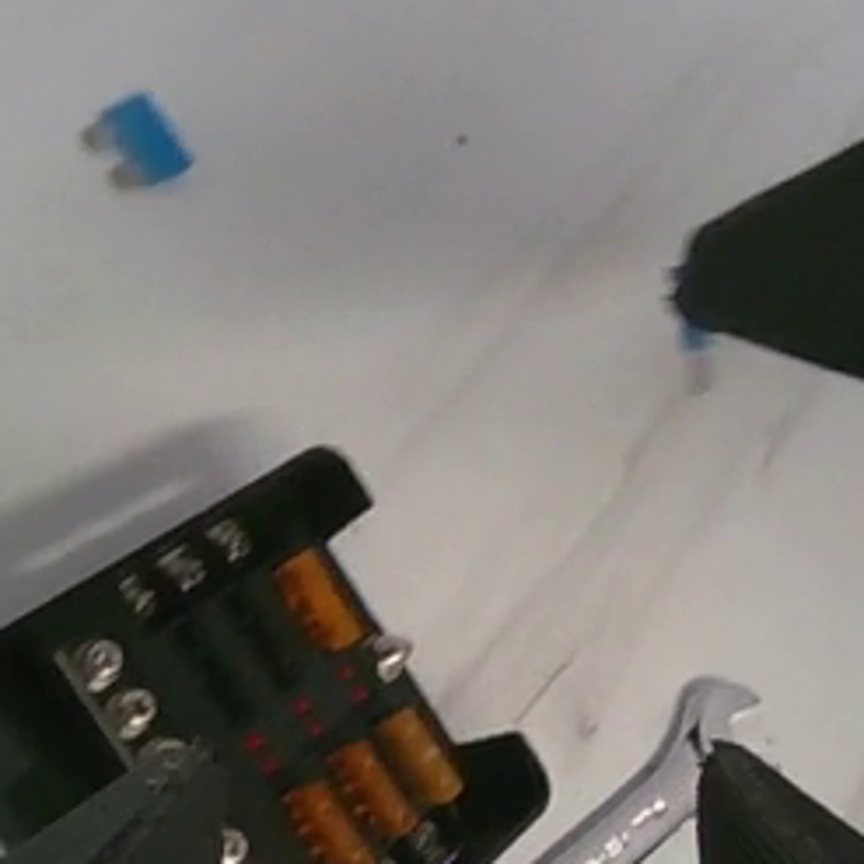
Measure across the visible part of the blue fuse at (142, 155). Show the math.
True size ≈ 2.0 cm
Opposite edges: (109, 107), (163, 184)
Apparent size = √((163 − 109)² + (184 − 107)²) = 94 px
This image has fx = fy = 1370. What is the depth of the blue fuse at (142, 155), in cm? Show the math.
Distance = focal length × true size ÷ apparent size = 1370 × 2.0 ÷ 94 = 29.1 cm
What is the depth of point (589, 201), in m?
0.389
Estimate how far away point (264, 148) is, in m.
0.321
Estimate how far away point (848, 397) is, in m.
0.440
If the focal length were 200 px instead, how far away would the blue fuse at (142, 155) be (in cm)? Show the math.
Distance = focal length × true size ÷ apparent size = 200 × 2.0 ÷ 94 = 4.3 cm
